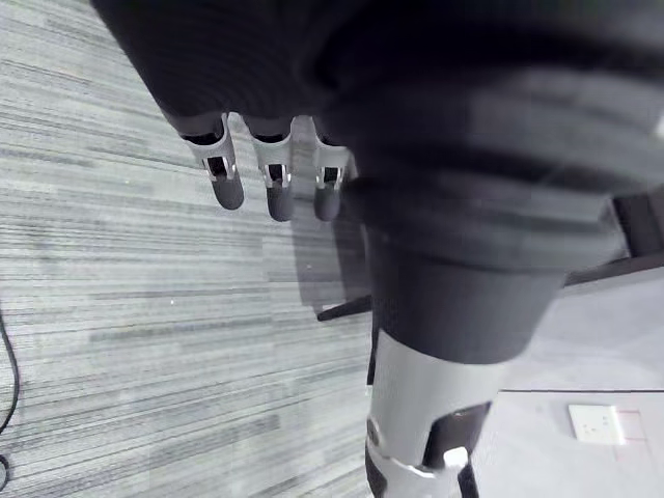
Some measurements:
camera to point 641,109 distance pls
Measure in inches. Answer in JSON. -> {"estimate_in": 1.9}
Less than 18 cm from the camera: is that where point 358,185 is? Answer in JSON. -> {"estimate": true}
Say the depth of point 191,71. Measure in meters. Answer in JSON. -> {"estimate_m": 0.069}
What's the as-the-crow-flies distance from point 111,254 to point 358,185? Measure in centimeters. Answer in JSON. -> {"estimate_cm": 69.3}
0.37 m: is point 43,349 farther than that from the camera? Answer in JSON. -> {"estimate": true}
